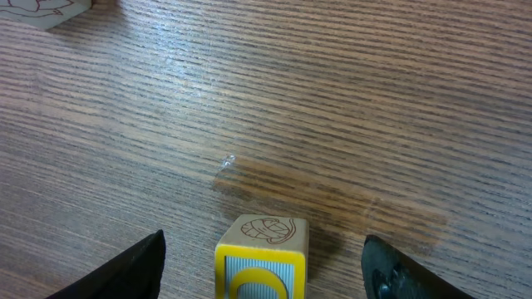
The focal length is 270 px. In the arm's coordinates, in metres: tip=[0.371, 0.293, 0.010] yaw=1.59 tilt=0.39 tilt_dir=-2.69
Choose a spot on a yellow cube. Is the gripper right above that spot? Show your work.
Yellow cube: at (261, 254)
Going straight down, the gripper lands at: (262, 247)
Gap right in the picture ≈ 0.002 m
Gap up in the picture ≈ 0.003 m
Picture right, in the arm's axes = (cos(yaw), sin(yaw)) = (cos(1.59), sin(1.59)) = (-0.019, 1.000)
Picture up, in the arm's axes = (-sin(yaw), cos(yaw)) = (-1.000, -0.019)
Move = gap right × picture right + gap up × picture up = 0.002 × (-0.019, 1.000) + 0.003 × (-1.000, -0.019) = (-0.003, 0.002) m
Goal = tip + move = (0.371, 0.293) + (-0.003, 0.002) = (0.368, 0.295) m
Length of the move = √((-0.003)² + 0.002²) = 0.004 m
Lined up (within 0.02 m)? 0.004 < 0.02, so yes
